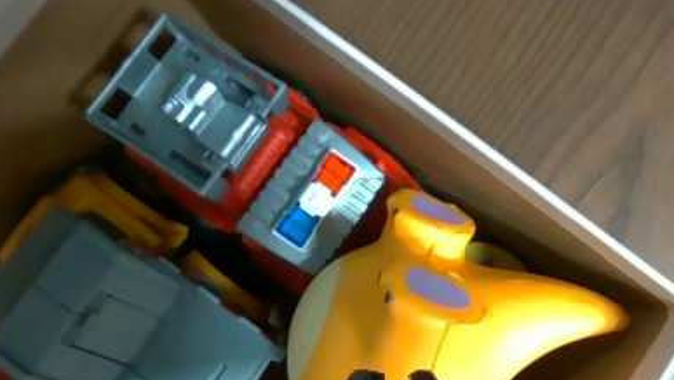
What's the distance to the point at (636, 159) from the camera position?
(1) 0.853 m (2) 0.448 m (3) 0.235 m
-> 3
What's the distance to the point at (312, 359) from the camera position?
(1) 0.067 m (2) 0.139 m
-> 2
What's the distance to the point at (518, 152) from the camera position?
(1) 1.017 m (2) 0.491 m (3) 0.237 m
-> 3
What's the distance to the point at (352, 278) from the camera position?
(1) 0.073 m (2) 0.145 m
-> 2
